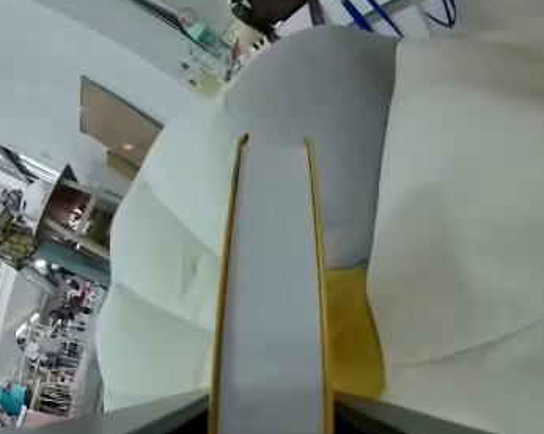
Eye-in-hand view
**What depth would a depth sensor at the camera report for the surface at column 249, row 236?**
95 millimeters

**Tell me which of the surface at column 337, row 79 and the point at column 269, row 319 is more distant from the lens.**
the surface at column 337, row 79

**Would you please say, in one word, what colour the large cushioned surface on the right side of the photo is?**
White

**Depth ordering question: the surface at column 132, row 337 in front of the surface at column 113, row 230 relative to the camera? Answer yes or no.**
yes

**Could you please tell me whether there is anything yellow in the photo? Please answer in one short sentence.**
Yes, there is something yellow in the photo.

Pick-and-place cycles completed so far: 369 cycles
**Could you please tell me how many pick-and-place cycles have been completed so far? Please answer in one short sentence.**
So far, 369 cycles have been completed.

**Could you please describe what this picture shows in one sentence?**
A wide-angle view looks past a flat grey piece with yellow edges toward white and grey cushions and a yellow one, with a cluttered room in the background.

